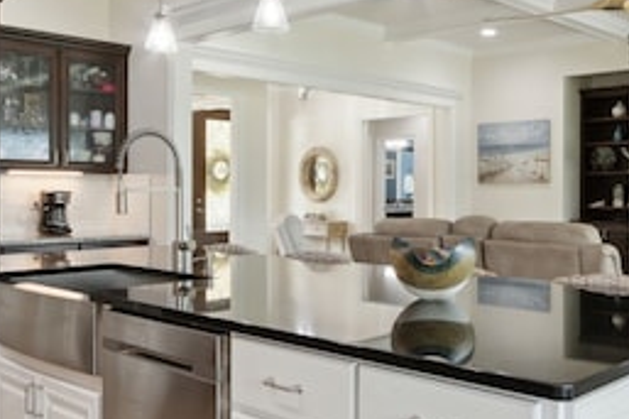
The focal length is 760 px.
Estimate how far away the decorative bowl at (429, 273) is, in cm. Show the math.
Edge pixels: (392, 269), (477, 269)
Physical size ~ 23.2 cm
Apparent size = 477 - 392 = 85 px
Distance = focal length * physical size / apparent size = 760 * 23.2 / 85 = 207.4 cm
